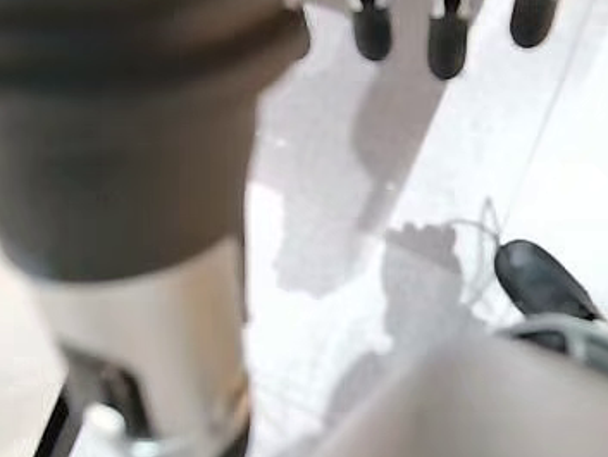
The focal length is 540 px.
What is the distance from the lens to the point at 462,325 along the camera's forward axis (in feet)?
1.865

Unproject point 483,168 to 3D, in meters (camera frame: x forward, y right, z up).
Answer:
(0.571, 0.196, 0.066)

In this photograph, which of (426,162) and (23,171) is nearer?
(23,171)

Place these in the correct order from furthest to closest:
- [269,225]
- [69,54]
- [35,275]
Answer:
[269,225] > [35,275] > [69,54]

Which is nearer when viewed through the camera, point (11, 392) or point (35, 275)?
point (35, 275)

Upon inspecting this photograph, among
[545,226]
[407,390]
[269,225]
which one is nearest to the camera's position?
[407,390]

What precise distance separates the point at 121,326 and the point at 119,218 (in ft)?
0.062

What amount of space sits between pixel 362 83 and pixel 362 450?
0.565 metres

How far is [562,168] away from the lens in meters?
0.544

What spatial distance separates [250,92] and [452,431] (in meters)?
0.081

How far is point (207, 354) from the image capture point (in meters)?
0.089

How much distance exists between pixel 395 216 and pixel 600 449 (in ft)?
1.624

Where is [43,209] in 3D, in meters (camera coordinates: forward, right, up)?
(0.067, -0.029, 0.002)

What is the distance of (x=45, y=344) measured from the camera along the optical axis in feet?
2.007

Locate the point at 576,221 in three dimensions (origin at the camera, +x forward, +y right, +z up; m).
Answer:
(0.536, 0.282, 0.006)

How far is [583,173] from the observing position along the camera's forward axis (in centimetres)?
53.7

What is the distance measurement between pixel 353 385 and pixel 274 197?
0.233 m

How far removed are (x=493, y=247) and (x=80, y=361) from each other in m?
0.531

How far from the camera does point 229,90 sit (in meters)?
0.062

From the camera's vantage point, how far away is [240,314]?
9.5 cm

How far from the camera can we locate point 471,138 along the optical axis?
578mm

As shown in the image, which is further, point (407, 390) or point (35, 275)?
point (407, 390)

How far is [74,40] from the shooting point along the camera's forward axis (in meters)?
0.054
